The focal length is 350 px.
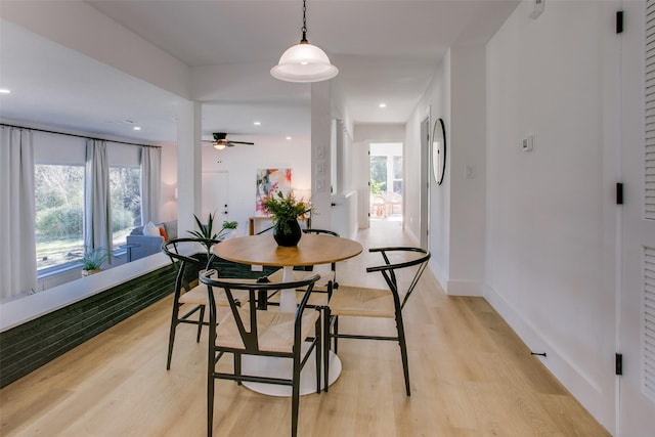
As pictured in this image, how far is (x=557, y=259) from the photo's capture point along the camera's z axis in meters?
2.04

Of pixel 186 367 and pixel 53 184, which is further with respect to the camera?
pixel 53 184

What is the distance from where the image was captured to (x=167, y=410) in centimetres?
174

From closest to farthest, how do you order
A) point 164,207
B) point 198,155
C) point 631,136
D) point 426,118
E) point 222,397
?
point 631,136 → point 222,397 → point 198,155 → point 426,118 → point 164,207

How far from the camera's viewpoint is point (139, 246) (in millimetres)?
6695

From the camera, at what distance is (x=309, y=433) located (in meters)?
1.57

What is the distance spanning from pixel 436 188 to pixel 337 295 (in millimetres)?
2747

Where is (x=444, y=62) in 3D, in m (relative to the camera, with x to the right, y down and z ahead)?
(1.24, -1.65, 3.74)

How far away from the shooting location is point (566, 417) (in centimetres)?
168

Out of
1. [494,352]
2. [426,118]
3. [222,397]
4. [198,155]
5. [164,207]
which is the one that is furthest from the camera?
[164,207]

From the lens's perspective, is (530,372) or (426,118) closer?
(530,372)

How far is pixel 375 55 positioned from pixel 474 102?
3.72 ft

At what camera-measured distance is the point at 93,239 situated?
22.1 ft

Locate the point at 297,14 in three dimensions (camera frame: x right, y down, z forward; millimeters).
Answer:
(-236, -1594, 2768)

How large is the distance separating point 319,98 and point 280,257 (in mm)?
2367

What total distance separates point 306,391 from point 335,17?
8.81 feet

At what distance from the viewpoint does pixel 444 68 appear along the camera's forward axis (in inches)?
147

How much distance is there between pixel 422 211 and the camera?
18.7ft

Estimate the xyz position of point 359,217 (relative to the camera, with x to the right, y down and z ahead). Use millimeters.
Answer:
(773, -25, 8477)

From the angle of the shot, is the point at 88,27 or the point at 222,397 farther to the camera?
the point at 88,27

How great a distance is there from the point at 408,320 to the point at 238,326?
1.81 meters

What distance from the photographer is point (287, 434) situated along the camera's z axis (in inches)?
62.0

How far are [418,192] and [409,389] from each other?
4.70 metres
